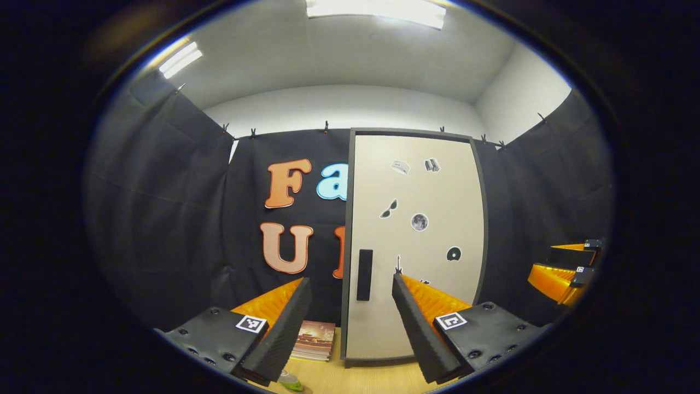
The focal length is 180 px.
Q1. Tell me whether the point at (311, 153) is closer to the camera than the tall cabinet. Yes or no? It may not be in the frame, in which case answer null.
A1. no

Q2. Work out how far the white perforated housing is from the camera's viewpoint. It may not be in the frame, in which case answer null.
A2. null

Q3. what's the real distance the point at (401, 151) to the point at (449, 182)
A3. approx. 6.1 inches

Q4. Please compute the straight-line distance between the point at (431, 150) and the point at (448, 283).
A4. approx. 15.6 inches

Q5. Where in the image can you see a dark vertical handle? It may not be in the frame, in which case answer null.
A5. (365, 274)

